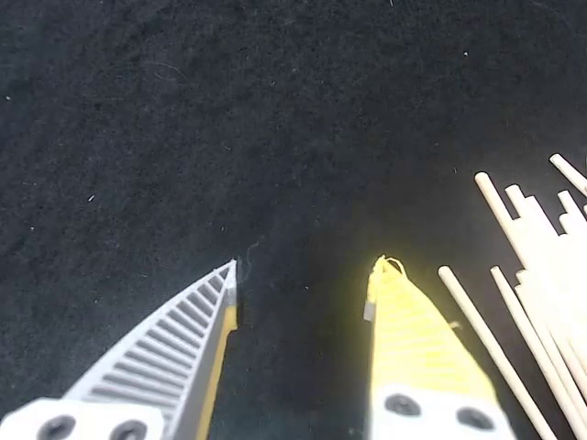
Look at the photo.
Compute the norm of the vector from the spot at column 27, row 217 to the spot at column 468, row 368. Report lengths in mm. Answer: 171 mm
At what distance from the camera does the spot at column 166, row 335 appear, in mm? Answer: 102 mm
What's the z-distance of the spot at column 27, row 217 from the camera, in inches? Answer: 7 in
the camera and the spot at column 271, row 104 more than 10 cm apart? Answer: yes
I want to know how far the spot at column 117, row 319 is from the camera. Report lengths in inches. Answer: 7 in
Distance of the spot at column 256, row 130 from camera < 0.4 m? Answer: yes
